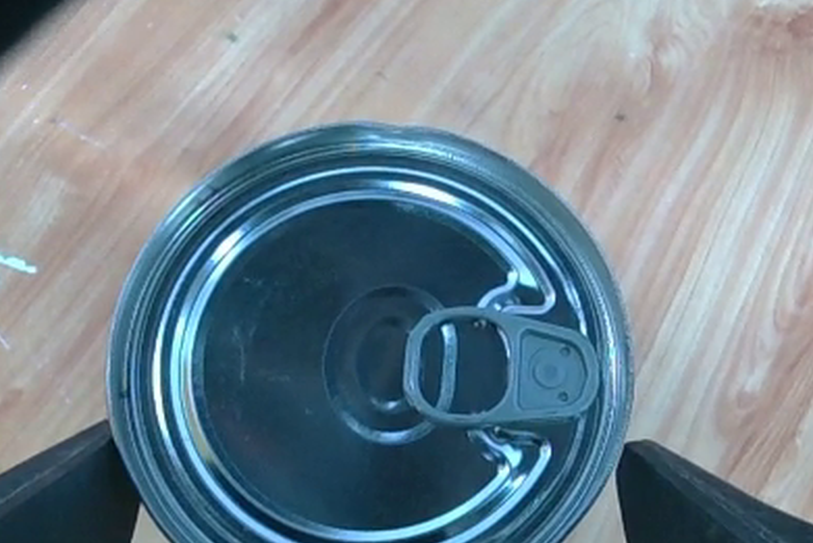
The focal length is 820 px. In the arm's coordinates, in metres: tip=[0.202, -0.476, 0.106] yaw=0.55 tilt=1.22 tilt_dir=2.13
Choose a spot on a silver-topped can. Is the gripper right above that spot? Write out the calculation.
Silver-topped can: pixel (369, 390)
Where the gripper would land: (380, 447)
Offset right in the picture ~ -0.001 m
Offset up in the picture ~ 0.004 m
Picture right, in the arm's axes = (cos(yaw), sin(yaw)) = (cos(0.55), sin(0.55)) = (0.853, 0.523)
Picture up, in the arm's axes = (-sin(yaw), cos(yaw)) = (-0.523, 0.853)
Move = offset right * picture right + offset up * picture up = -0.001 * (0.853, 0.523) + 0.004 * (-0.523, 0.853) = (-0.003, 0.003) m
New position = tip + move = (0.202, -0.476) + (-0.003, 0.003) = (0.199, -0.473) m
Distance to move = sqrt((-0.003)**2 + 0.003**2) = 0.004 m
Lined up (within 0.02 m)? 0.004 < 0.02, so yes
